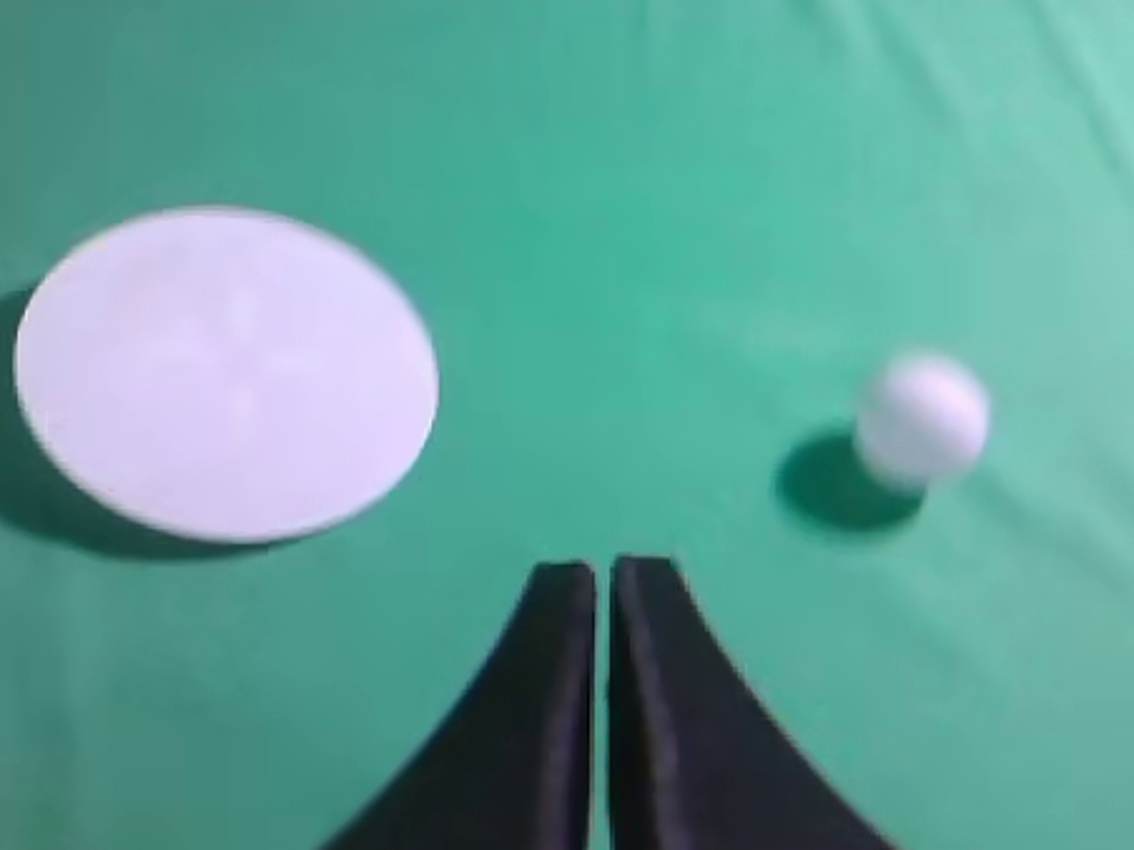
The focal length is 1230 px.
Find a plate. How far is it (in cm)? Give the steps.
Pixel: (227, 377)
Edge pixels: (13, 374), (437, 374)
Apparent span = 437 - 13 = 424 px
Actual span ≈ 11.8 cm
Distance from the camera = focal length · actual span / apparent span = 1230 · 11.8 / 424 = 34.2 cm
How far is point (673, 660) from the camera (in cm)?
9.5
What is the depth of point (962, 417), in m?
0.371
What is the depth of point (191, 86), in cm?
45.5
